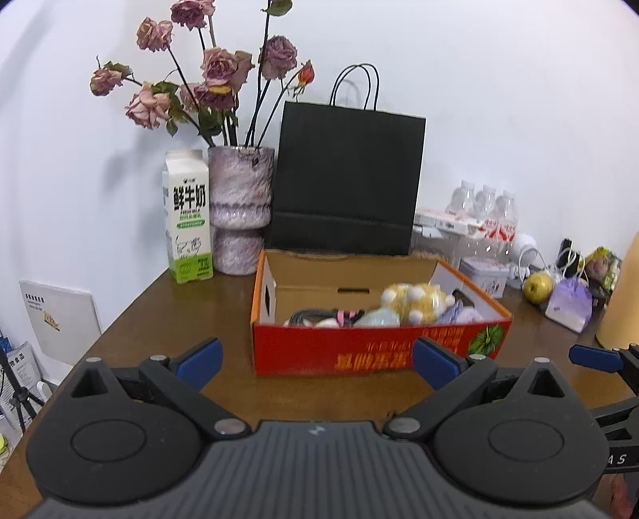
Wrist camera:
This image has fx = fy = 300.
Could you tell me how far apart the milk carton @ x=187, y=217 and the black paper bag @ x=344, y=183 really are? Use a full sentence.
The estimated distance from the black paper bag @ x=344, y=183 to the milk carton @ x=187, y=217 is 28.0 centimetres.
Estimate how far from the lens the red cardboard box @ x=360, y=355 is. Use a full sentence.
In this image, the depth of the red cardboard box @ x=360, y=355 is roughly 31.2 centimetres.
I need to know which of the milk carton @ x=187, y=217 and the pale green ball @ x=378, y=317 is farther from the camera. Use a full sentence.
In this photo, of the milk carton @ x=187, y=217 and the pale green ball @ x=378, y=317, the more distant one is the milk carton.
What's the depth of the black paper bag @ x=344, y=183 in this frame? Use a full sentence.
The z-distance from the camera to the black paper bag @ x=344, y=183 is 51.0 centimetres.
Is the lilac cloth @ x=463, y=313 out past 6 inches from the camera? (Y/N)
Y
